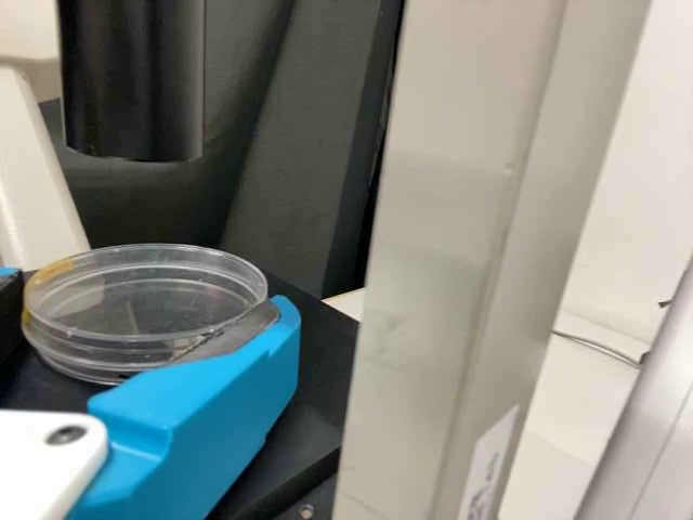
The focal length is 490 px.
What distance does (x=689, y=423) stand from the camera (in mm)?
110

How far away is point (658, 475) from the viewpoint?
11.4cm

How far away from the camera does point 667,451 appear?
0.113 metres

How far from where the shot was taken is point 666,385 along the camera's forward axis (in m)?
0.116

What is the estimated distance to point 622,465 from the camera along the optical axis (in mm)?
120

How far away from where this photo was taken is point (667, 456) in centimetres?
11.3
